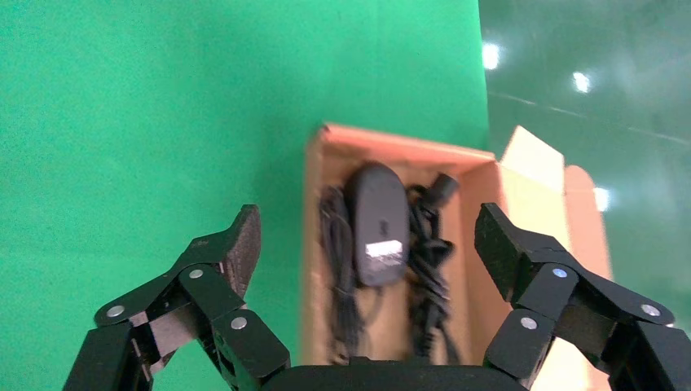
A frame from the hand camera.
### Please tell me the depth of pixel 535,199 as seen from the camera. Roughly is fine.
39 centimetres

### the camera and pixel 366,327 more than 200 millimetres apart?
yes

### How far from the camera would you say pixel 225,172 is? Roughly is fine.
28 centimetres

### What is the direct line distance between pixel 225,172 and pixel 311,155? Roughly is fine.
7 centimetres

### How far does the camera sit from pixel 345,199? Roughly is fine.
31 centimetres

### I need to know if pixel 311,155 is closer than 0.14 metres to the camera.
no

